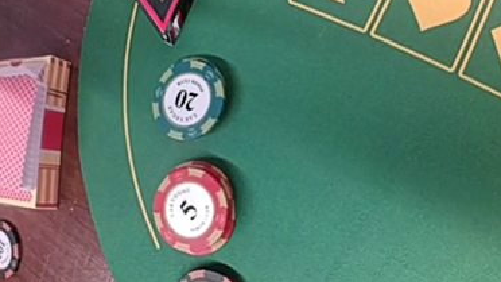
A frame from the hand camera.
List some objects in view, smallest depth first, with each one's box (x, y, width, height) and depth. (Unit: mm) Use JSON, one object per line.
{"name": "red poker chip", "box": [154, 163, 79, 93], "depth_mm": 212}
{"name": "teal poker chip", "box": [152, 57, 74, 85], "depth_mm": 219}

